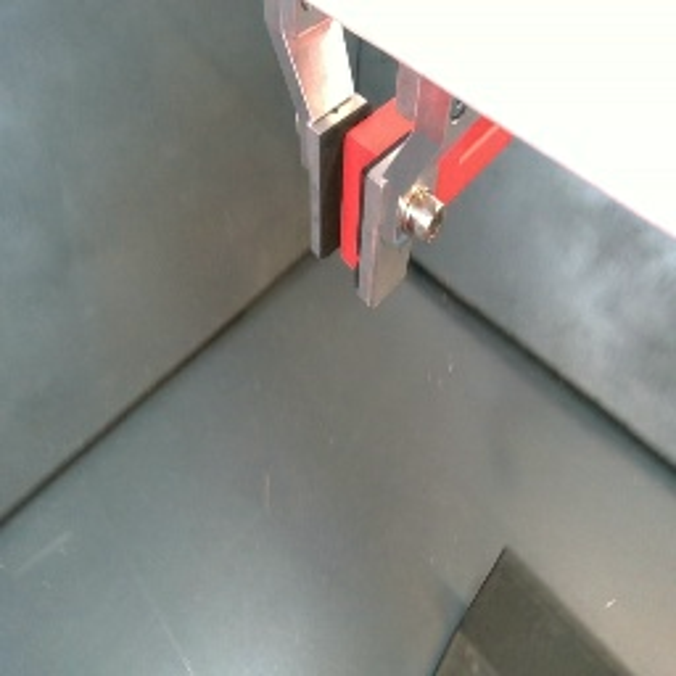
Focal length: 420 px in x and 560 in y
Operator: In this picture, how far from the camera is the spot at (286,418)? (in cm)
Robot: 27.0
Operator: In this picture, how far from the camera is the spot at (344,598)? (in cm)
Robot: 21.8
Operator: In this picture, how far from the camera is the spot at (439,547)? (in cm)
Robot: 23.2
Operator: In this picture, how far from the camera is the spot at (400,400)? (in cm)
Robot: 27.8
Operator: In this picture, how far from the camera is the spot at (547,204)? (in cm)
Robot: 28.6
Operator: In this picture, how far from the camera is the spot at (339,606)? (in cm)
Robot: 21.7
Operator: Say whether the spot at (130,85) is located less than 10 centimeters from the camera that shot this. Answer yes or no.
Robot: no
